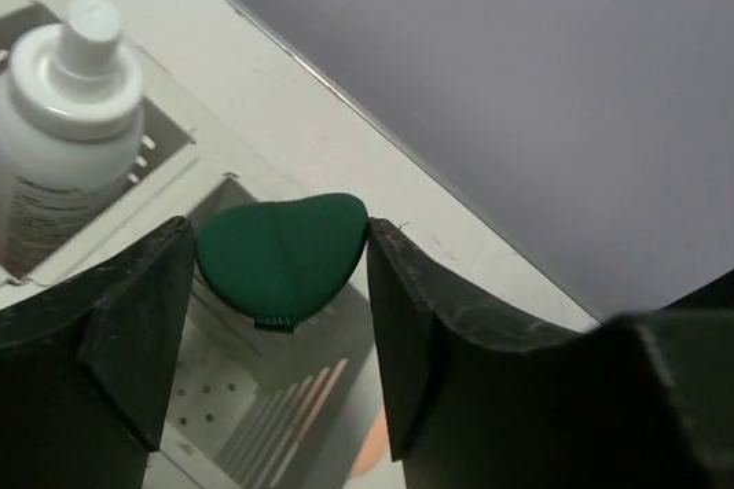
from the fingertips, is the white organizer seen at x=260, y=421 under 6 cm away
no
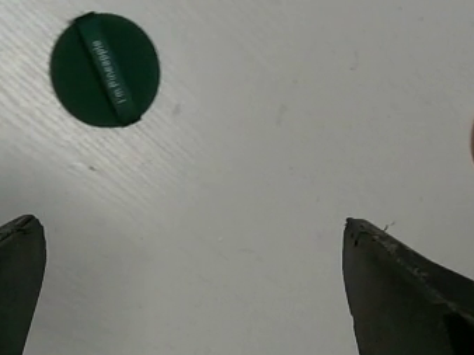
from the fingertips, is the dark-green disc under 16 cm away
yes
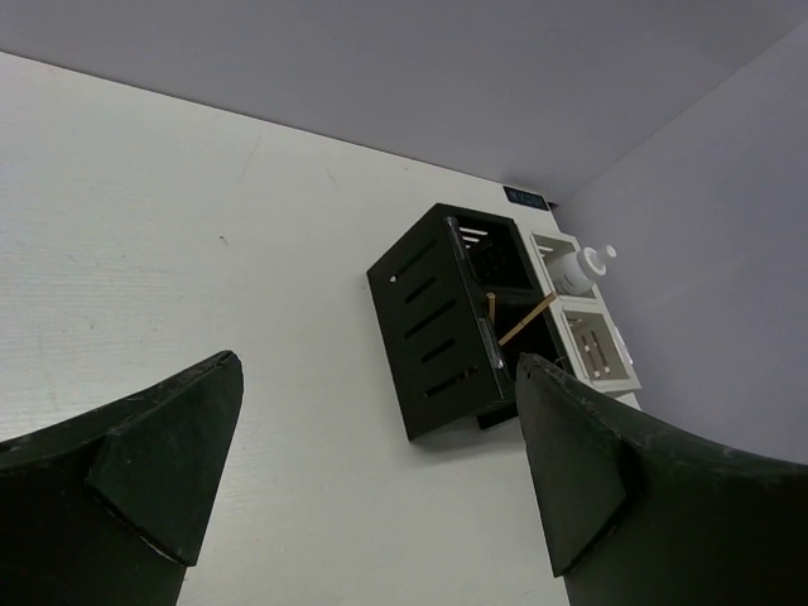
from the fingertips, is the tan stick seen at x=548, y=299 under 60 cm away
yes
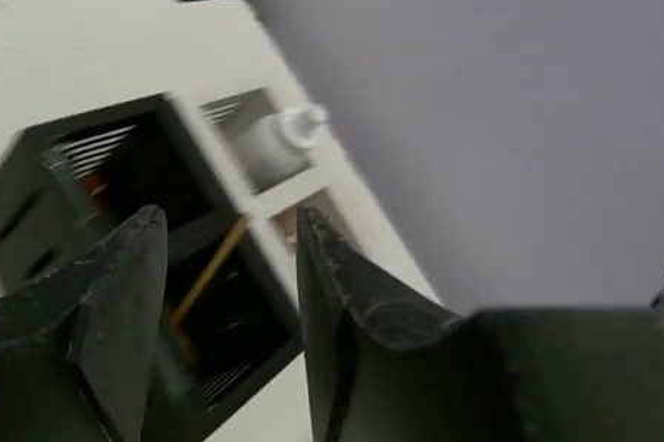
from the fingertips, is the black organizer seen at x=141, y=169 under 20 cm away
no
